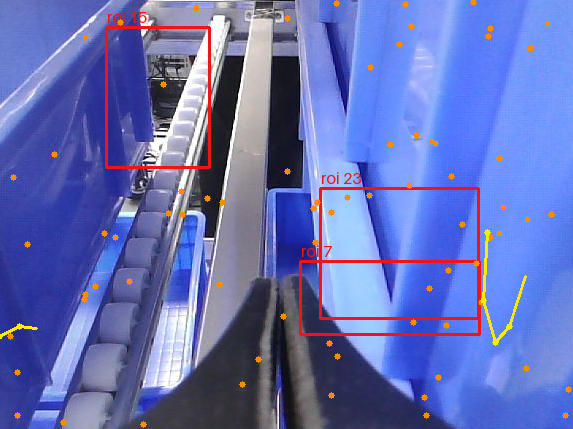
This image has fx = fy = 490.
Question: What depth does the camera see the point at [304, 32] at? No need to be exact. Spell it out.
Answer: Four hundred twelve millimetres.

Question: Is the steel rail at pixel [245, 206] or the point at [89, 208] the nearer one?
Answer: The point at [89, 208].

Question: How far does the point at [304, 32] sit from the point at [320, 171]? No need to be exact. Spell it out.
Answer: Two hundred twenty-one millimetres.

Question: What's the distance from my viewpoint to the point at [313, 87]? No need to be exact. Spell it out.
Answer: Three hundred ten millimetres.

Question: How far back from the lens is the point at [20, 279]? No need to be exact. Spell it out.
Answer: Two hundred sixty millimetres.

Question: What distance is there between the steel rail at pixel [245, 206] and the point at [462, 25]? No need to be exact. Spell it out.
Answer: Three hundred thirty-one millimetres.

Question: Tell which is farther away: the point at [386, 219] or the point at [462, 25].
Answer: The point at [386, 219].

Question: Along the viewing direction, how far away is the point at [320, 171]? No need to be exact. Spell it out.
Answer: Two hundred thirty-six millimetres.

